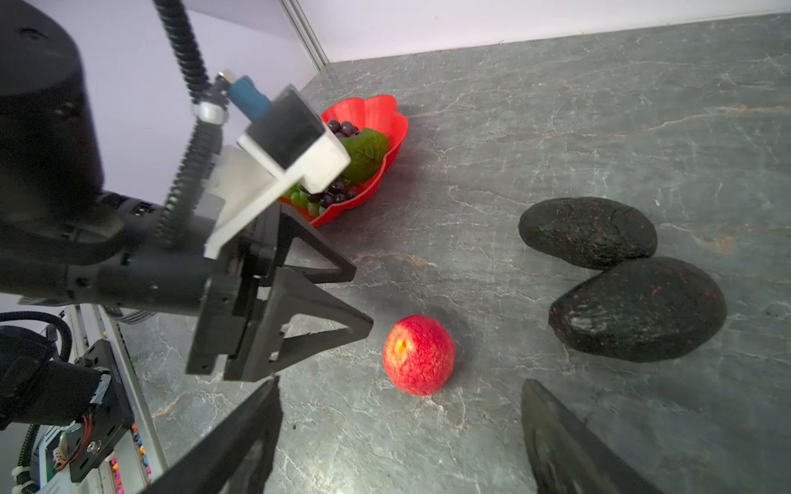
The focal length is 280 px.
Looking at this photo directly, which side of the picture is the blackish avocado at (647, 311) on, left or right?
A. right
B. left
A
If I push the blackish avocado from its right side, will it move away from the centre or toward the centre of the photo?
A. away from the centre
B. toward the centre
B
